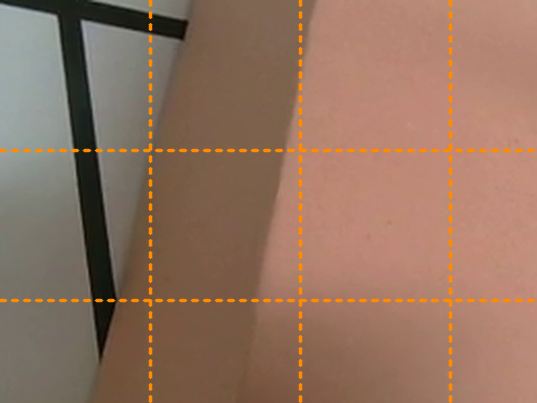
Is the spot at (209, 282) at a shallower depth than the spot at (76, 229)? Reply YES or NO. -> YES
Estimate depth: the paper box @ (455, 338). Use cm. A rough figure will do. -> I'd estimate 11 centimeters.
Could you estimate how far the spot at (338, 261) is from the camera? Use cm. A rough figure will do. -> About 10 centimeters.
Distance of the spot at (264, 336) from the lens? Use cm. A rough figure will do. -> Estimated at 9 centimeters.
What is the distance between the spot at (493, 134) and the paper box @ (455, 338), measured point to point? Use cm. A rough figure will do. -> Roughly 4 centimeters in a straight line.
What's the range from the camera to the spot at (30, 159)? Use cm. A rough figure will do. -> Roughly 13 centimeters.
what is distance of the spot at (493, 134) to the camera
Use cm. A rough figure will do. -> It's 13 centimeters away.
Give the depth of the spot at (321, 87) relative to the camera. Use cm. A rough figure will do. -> Roughly 11 centimeters.
